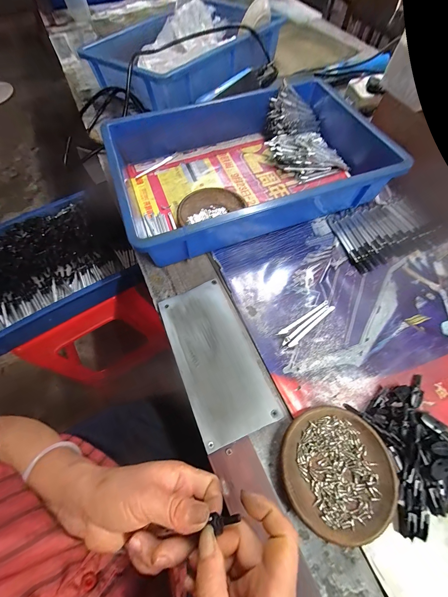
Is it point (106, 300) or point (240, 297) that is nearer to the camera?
point (240, 297)

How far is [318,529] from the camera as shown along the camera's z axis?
0.221 meters

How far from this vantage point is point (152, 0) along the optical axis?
0.812 metres

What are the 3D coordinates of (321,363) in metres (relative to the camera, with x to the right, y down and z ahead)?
(0.126, 0.084, 0.298)

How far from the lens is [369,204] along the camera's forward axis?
1.348 feet

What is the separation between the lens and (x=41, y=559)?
19.2cm

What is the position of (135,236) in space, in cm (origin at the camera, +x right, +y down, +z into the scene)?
(-11.0, -7.7, 28.7)

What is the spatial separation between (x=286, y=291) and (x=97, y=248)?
45.9cm

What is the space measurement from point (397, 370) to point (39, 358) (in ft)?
2.280

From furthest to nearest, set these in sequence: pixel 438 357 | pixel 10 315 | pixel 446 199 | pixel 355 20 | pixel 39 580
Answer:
pixel 355 20 → pixel 10 315 → pixel 446 199 → pixel 438 357 → pixel 39 580

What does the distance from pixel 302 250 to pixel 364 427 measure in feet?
0.838

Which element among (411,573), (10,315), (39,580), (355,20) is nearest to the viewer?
(39,580)

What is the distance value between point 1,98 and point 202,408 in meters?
2.345

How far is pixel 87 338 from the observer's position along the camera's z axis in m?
0.935

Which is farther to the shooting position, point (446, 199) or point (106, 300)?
point (106, 300)

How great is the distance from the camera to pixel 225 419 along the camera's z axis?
270 mm

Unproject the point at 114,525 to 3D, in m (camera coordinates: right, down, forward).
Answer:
(-0.092, 0.191, 0.193)

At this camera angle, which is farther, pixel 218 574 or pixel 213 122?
pixel 213 122

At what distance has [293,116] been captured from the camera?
436 mm

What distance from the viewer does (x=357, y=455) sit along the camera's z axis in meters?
0.252

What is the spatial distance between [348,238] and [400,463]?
0.307 meters

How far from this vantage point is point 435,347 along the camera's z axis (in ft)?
0.990
